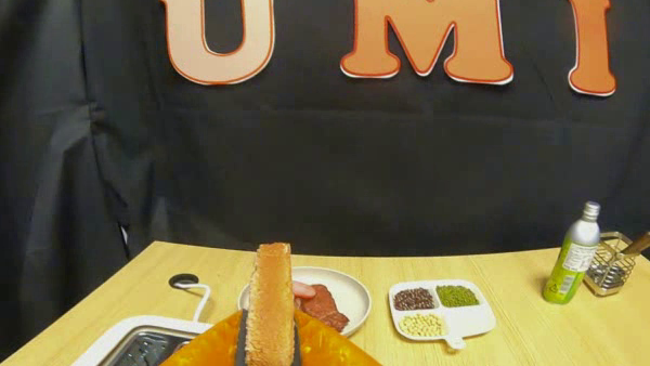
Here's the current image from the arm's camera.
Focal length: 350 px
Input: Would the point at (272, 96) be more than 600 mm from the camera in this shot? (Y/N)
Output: Y
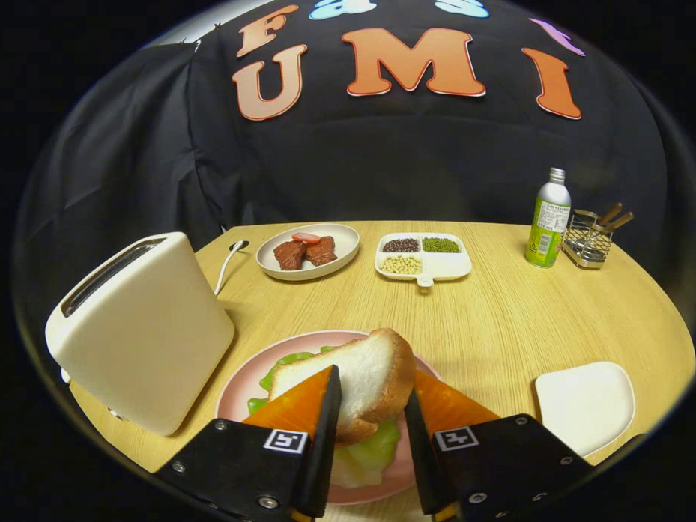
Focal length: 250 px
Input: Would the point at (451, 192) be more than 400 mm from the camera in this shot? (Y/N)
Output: Y
